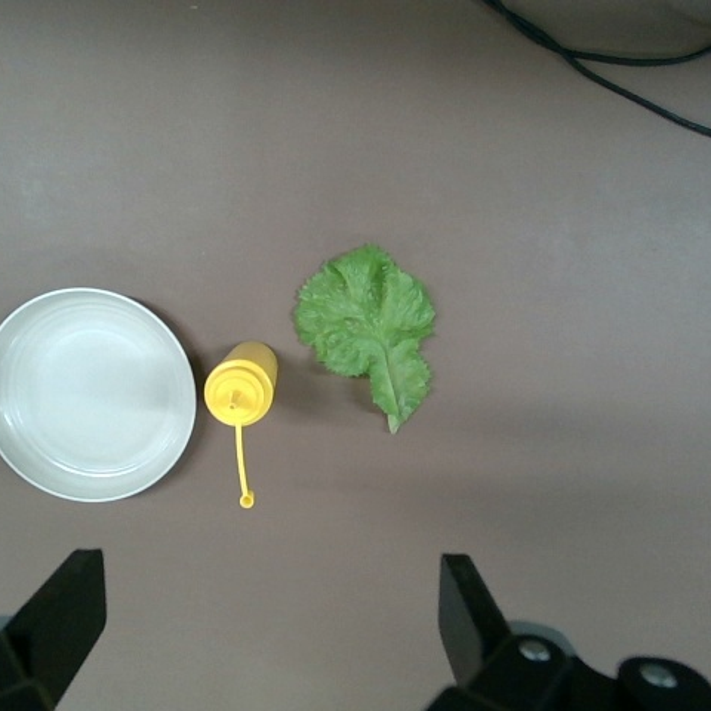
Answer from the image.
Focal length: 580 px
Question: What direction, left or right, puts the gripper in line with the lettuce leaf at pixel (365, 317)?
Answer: That's right.

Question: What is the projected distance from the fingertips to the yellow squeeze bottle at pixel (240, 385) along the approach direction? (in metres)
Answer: Close to 0.226 m.

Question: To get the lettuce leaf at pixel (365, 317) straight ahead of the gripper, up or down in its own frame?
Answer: Shift up.

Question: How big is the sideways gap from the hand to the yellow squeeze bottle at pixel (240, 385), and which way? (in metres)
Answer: 0.037 m to the left or so.

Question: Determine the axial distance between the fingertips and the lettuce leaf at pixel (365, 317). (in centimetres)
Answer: Something like 36.1 cm.

